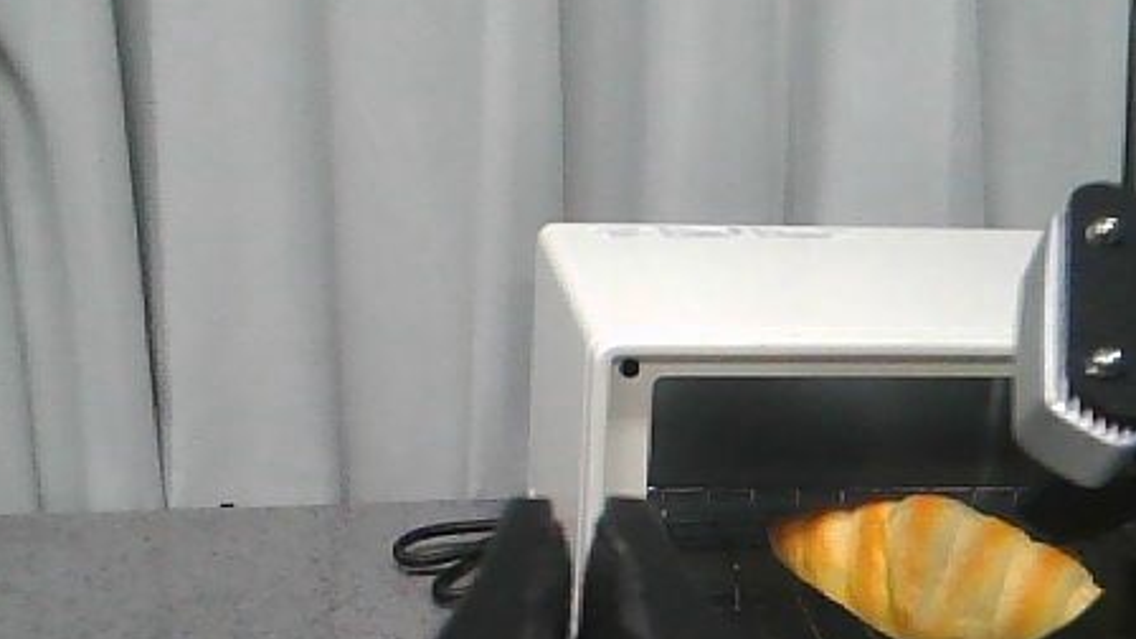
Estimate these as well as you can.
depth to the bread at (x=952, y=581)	50.7 cm
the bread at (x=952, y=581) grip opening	6.1 cm
